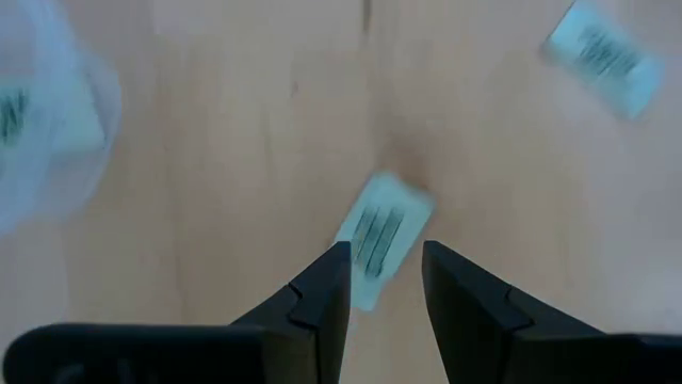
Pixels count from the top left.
Can you tell how far point (571, 253) is from the camera?
Answer: Close to 179 millimeters.
For this image, is point (220, 315) less than 240 millimeters away from the camera?
Answer: yes
distance from camera to point (380, 321)?
Answer: About 165 millimeters from the camera.
how far away is point (524, 182) from the camera in this shot
Answer: It's 175 millimeters away.
What depth does the camera see point (183, 344) at?
Answer: 35 millimeters, roughly.
